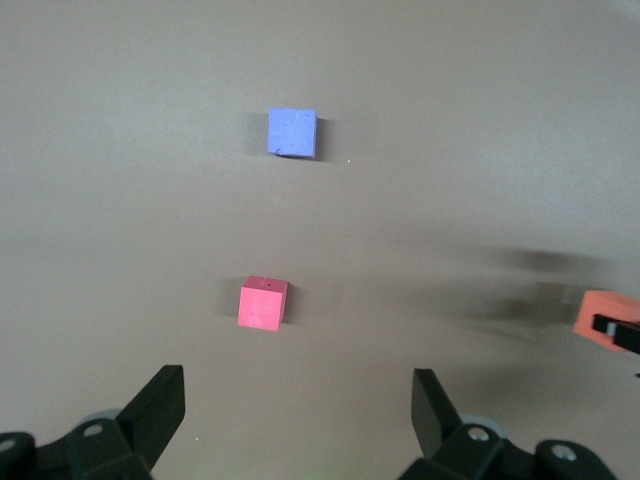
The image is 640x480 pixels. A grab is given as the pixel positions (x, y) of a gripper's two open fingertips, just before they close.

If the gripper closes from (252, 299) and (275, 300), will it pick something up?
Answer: No

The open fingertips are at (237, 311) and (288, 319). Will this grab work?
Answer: Yes

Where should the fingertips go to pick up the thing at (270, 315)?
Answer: [[237, 298], [290, 305]]

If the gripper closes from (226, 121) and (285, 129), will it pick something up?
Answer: No

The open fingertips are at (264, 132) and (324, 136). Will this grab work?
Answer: Yes

